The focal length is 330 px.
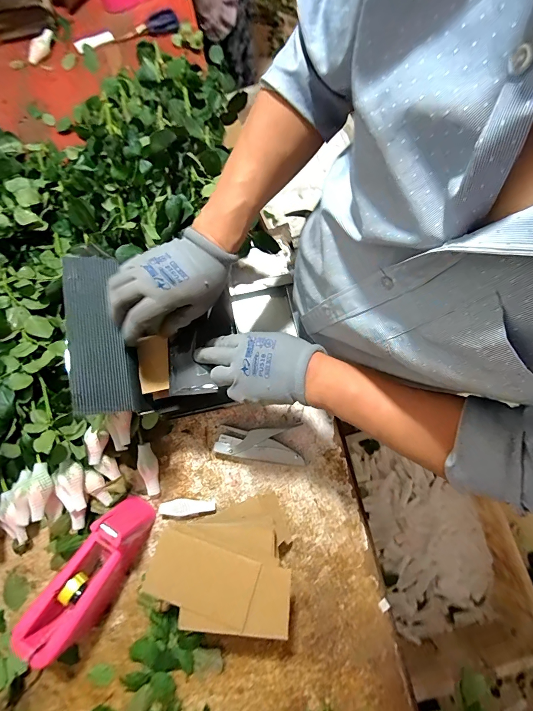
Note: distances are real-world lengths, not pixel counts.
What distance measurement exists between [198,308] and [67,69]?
89.0 centimetres

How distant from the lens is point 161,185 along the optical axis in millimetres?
565

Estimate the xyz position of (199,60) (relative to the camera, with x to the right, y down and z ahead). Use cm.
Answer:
(-16.9, -74.1, 84.2)

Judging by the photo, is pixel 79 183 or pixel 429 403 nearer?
pixel 429 403

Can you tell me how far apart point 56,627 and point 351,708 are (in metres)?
0.429

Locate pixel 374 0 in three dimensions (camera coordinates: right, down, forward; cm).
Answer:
(6.2, -20.3, 19.2)

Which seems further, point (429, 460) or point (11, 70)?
point (11, 70)

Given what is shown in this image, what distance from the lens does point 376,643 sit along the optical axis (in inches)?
19.85

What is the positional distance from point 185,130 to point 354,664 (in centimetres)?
84.3

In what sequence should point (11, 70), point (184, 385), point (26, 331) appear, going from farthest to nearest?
1. point (11, 70)
2. point (26, 331)
3. point (184, 385)

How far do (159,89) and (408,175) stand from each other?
570 millimetres

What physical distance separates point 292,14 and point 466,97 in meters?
2.741

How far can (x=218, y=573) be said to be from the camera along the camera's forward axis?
0.431 metres

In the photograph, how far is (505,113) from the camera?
14.8 cm

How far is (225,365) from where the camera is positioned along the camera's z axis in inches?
16.05

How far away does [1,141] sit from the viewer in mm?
735

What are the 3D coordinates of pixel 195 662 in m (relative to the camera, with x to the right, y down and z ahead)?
(-0.106, 0.459, 0.500)

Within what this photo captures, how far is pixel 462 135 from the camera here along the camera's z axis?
0.578 ft

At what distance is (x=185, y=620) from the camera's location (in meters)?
0.417

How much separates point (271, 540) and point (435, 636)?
37.82 inches

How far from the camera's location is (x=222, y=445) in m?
0.561

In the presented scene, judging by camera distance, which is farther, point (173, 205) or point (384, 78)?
point (173, 205)

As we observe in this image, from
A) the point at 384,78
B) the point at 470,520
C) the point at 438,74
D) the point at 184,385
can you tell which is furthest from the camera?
the point at 470,520
